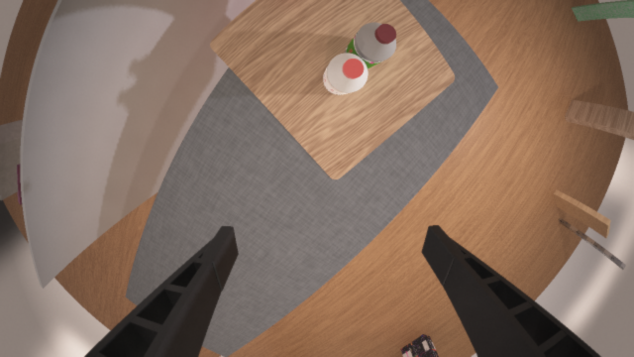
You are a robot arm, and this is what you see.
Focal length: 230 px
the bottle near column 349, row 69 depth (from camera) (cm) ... 30
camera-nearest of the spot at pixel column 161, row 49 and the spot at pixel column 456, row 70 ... spot at pixel column 456, row 70
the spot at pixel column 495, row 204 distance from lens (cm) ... 150
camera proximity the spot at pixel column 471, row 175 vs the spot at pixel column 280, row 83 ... spot at pixel column 280, row 83
